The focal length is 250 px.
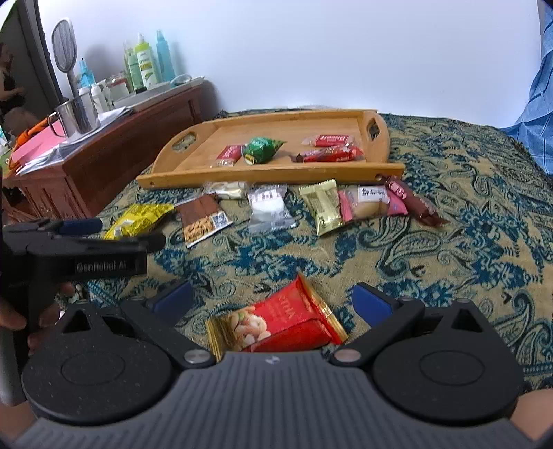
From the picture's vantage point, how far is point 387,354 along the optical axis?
54 mm

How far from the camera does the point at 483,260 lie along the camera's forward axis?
0.179m

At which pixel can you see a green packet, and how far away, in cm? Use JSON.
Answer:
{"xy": [261, 148], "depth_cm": 33.2}

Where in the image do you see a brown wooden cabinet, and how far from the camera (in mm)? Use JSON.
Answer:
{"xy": [103, 156], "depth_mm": 412}

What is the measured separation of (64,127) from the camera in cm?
38.4

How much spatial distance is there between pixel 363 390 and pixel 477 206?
0.289 meters

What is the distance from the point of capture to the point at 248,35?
0.579m

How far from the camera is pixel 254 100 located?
0.706 metres

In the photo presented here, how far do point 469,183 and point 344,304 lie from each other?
24.4 centimetres

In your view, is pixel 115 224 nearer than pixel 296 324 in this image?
No

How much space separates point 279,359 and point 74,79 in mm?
1113

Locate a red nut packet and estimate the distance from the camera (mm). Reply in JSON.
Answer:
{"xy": [279, 321], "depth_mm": 162}

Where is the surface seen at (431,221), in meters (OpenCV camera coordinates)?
(0.153, 0.001, 0.217)

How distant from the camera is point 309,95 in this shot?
0.647 metres

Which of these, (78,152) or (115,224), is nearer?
(115,224)

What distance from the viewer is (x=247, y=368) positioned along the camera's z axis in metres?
0.052

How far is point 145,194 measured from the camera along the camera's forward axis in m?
0.374

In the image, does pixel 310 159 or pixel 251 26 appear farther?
pixel 251 26

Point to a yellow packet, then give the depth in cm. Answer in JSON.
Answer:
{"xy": [138, 219], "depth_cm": 28.4}

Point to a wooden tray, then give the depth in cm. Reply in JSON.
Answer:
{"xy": [276, 172], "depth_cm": 30.1}

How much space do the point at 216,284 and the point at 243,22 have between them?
0.694 metres

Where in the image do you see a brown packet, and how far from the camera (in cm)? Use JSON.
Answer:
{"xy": [203, 221], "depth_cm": 27.0}

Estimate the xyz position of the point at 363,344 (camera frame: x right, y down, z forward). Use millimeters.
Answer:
(24, 34, 61)
